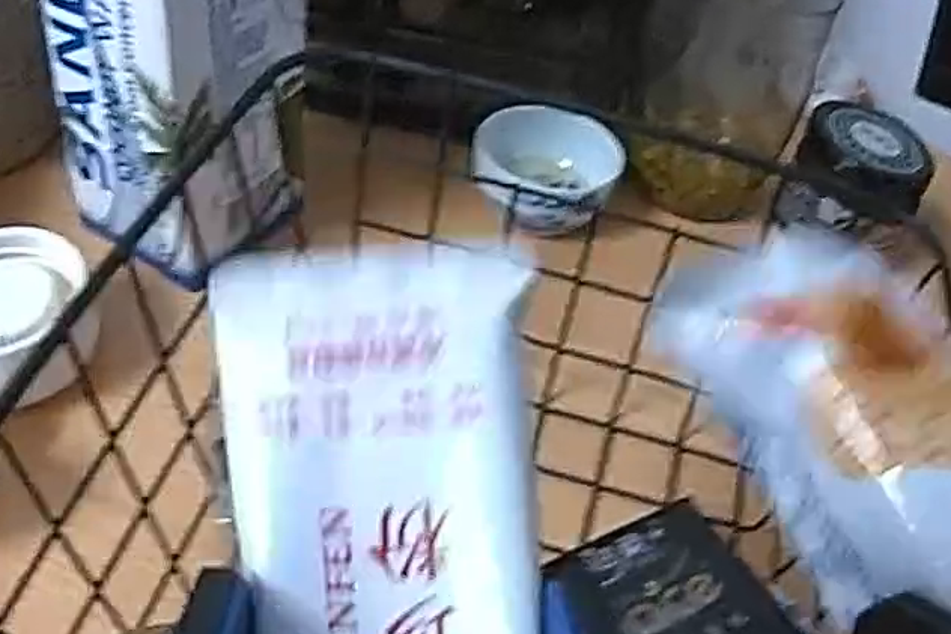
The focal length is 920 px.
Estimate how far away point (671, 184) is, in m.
0.411
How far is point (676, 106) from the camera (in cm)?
38.3
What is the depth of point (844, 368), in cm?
11.6
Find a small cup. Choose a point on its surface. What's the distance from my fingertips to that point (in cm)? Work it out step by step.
Where the fingertips would meet: pixel (388, 594), depth: about 13.1 cm
Small cup: pixel (537, 160), depth: about 39.4 cm
Ahead = object depth - fingertip depth = 39.4 - 13.1 = 26.3 cm
Right of the fingertips: about 6.5 cm
Down from the fingertips: about -11.9 cm
Straight-line distance = sqrt(ahead^2 + right^2 + down^2) = sqrt(26.3^2 + 6.5^2 + (-11.9)^2) = 29.6 cm
